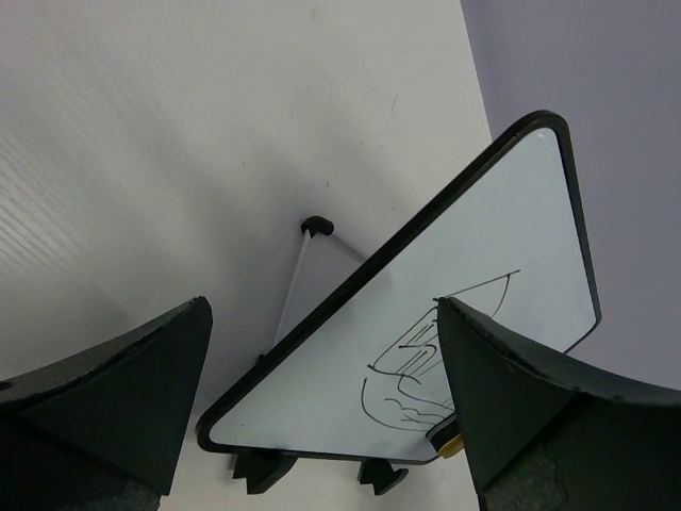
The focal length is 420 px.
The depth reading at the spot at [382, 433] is 289 mm.
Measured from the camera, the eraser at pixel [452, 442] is 328 mm away.
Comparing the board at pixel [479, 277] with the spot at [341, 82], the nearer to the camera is the board at pixel [479, 277].
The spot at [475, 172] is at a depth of 165 mm.
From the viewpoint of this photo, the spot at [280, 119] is 258 mm away.
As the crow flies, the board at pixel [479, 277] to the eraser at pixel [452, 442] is 175 mm.
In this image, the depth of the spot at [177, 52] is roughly 203 mm.
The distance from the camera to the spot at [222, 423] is 191 mm.
